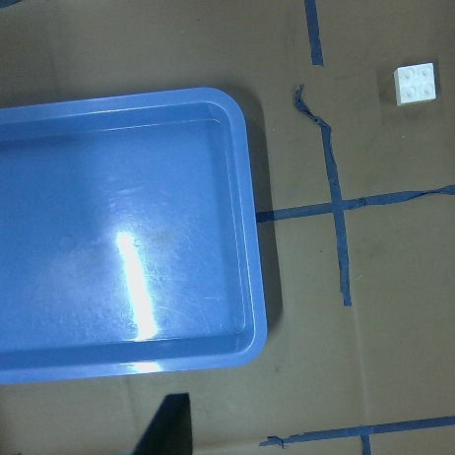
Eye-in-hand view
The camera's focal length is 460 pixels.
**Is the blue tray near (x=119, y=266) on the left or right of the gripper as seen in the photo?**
left

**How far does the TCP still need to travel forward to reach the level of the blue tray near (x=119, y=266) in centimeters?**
30.7

